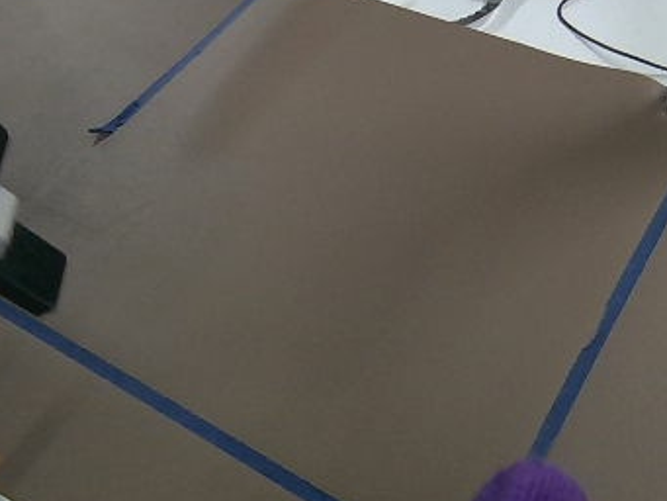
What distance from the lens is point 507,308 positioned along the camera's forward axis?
57.2 centimetres

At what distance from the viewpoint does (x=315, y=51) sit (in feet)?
2.457

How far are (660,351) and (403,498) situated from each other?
0.179 meters

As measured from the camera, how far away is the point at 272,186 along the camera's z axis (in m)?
0.658

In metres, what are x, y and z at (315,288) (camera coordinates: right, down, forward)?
(-0.012, 0.025, 0.597)

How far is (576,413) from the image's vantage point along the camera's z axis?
1.715 ft

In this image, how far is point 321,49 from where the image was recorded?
750 mm

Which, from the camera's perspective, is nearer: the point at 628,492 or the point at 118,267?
the point at 628,492

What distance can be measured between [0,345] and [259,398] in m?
0.180

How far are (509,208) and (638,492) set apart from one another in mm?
212

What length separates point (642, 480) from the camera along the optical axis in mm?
495

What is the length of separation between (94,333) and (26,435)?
0.077 meters

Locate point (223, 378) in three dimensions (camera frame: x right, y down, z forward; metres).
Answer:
(-0.068, 0.079, 0.560)

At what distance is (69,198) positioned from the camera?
0.670 m

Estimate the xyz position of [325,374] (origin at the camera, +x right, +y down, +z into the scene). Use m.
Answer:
(-0.005, 0.076, 0.555)

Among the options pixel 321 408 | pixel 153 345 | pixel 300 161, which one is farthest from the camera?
pixel 300 161

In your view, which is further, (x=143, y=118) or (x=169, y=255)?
(x=143, y=118)

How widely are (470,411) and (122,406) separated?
21.0 centimetres

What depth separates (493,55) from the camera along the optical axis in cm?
72.5

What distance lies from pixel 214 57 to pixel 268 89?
0.066m

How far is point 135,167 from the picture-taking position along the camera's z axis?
0.684 meters

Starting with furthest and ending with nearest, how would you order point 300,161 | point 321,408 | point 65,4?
point 65,4, point 300,161, point 321,408

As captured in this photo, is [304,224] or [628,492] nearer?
[628,492]
